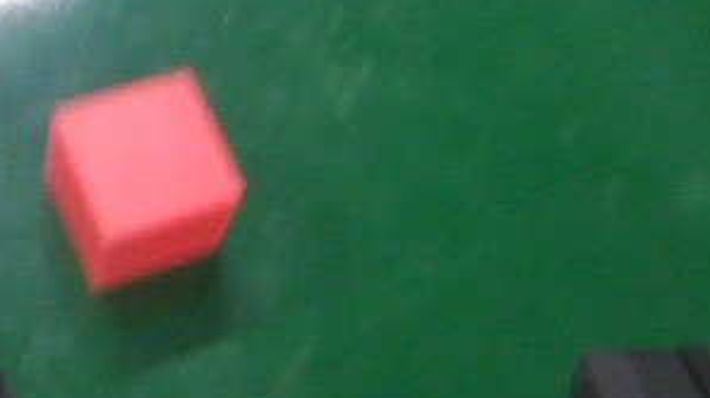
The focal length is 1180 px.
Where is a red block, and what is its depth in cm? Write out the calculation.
Location: (145, 181)
Edge pixels: (114, 87), (174, 267)
Span in the image = √((174 - 114)² + (267 - 87)²) = 190 px
Physical span ≈ 4.8 cm
Distance from the camera = focal length × physical span / span in the image = 1180 × 4.8 / 190 = 29.8 cm
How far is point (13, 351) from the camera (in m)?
0.283
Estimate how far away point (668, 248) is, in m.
0.337
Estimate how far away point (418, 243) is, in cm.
32.0
